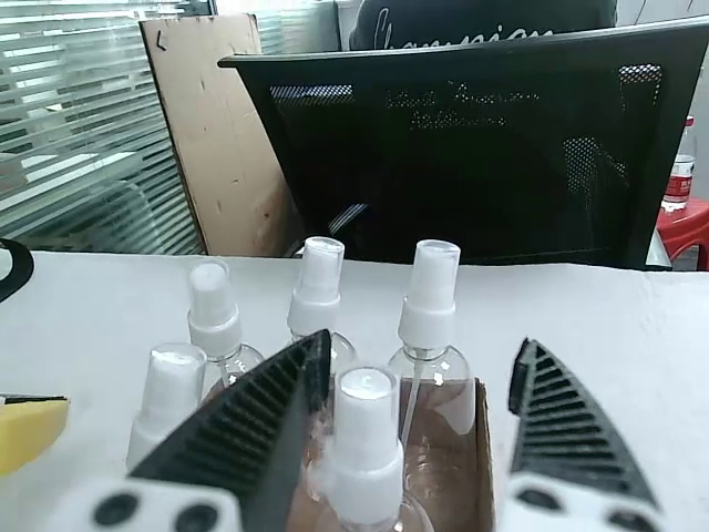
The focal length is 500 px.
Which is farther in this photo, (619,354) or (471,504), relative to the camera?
(619,354)

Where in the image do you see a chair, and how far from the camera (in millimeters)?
(476,145), 554 millimeters

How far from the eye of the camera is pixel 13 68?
865 mm

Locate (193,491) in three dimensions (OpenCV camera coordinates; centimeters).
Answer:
(-2.6, 3.4, 7.6)

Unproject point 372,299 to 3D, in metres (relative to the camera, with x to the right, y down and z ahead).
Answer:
(0.009, 0.033, 0.502)

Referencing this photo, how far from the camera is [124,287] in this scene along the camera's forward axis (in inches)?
21.82

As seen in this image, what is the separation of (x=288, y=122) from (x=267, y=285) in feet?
0.697

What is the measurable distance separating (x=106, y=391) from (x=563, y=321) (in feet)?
1.257

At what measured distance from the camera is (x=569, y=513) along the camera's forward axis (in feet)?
0.238

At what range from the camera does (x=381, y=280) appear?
53.3 centimetres

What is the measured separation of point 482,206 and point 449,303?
1.389 ft

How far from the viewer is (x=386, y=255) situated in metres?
0.712

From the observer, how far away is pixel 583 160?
534 millimetres

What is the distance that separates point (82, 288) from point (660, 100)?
62.3 cm

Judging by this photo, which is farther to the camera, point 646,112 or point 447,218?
point 447,218

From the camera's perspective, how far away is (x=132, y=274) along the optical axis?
0.581 metres

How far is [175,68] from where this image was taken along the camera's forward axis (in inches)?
41.40
